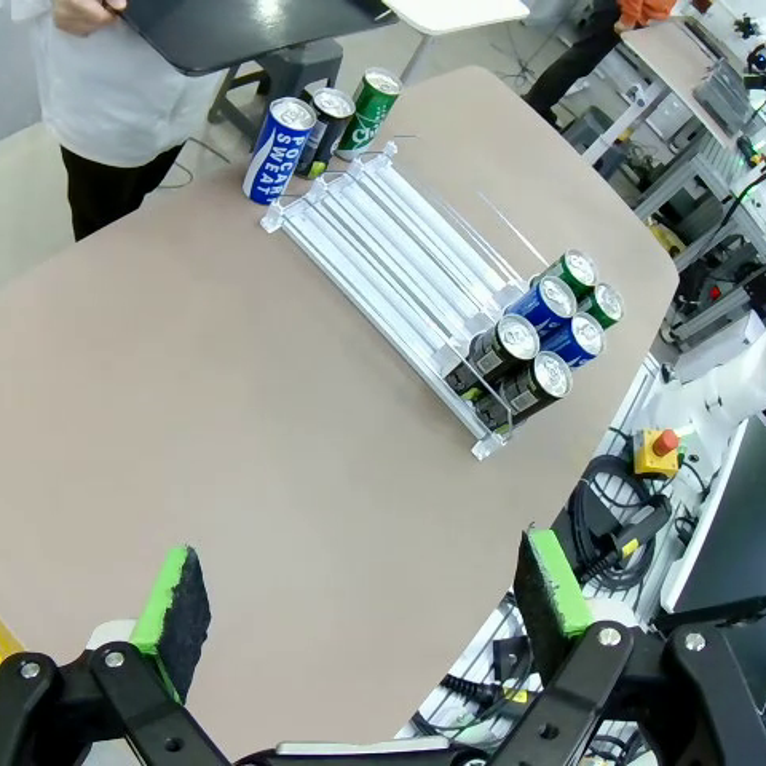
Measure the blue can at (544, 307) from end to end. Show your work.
Actual span ≈ 5.0 cm
Endpoints: (529, 291), (561, 325)
Span in the image = sqrt((561 - 529)^2 + (325 - 291)^2) = 47 px
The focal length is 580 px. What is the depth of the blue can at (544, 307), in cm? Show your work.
Depth = focal length * actual span / span in the image = 580 * 5.0 / 47 = 61.7 cm
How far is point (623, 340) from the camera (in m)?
0.822
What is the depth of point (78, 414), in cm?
51.2
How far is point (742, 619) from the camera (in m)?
0.579
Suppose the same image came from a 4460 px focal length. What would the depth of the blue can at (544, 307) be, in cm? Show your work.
Depth = focal length * actual span / span in the image = 4460 * 5.0 / 47 = 474.5 cm
